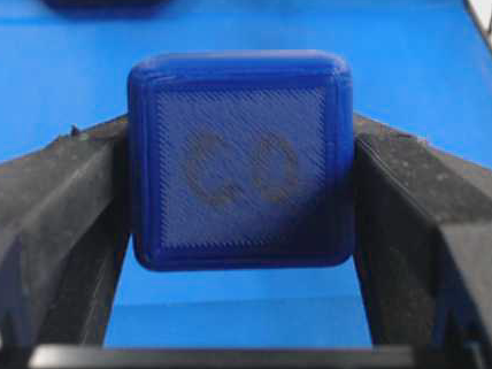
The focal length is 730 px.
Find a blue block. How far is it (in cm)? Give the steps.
Location: (240, 136)
Opposite edges: (132, 163), (351, 156)
Size in the image = √((351 − 132)² + (163 − 156)²) = 219 px
Physical size ≈ 4.1 cm
Depth = focal length × physical size ÷ size in the image = 730 × 4.1 ÷ 219 = 13.7 cm
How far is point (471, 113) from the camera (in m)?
0.55
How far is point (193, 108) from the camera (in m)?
0.14
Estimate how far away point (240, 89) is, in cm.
13.6
